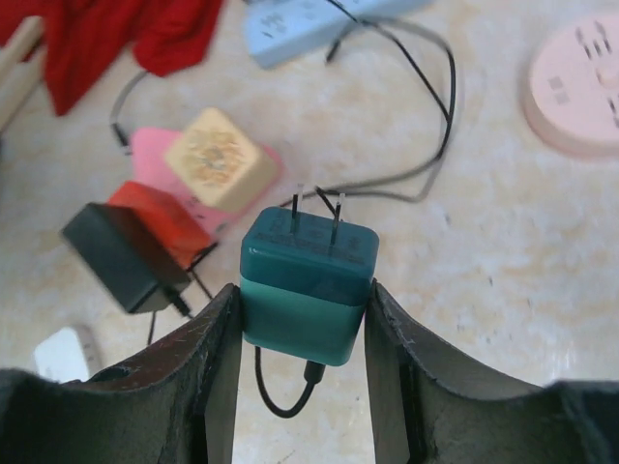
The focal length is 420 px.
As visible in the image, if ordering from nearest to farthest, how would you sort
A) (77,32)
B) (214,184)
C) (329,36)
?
(214,184) → (329,36) → (77,32)

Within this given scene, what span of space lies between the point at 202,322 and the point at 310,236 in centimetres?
4.1

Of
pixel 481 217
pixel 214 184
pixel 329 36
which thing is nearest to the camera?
pixel 214 184

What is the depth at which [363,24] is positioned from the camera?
377 mm

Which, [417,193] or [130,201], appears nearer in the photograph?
[130,201]

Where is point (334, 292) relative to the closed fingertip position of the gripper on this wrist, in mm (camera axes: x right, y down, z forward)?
(8, -4, -25)

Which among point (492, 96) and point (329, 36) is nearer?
point (492, 96)

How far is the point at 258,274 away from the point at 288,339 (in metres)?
0.026

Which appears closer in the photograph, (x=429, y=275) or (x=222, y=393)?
(x=222, y=393)

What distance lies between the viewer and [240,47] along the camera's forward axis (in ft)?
1.399

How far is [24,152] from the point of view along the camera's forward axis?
490 mm

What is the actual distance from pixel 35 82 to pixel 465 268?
1.726 feet

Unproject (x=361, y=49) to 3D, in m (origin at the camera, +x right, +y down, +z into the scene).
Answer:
(0.048, -0.167, 0.383)

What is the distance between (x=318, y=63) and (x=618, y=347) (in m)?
0.331

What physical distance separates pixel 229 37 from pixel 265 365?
32.8 centimetres

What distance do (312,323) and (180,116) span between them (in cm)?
35.8

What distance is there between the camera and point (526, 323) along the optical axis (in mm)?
290

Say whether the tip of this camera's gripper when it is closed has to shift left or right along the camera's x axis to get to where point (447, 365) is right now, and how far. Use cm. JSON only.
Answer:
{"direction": "right", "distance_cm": 2.8}

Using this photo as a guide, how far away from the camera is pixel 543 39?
1.092ft

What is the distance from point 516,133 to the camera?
322 mm

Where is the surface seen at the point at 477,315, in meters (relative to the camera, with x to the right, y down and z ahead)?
(0.122, 0.061, 0.301)

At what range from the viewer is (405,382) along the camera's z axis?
83 millimetres

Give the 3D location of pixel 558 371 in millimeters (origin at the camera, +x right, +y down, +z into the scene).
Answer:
(169, 95, 277)

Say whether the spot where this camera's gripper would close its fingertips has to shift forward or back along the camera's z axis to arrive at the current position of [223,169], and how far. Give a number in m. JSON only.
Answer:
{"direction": "forward", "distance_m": 0.144}

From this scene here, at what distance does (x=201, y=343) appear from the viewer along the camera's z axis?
0.093 metres

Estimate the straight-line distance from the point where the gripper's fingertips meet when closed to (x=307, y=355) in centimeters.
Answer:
2.2

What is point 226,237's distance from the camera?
1.246ft
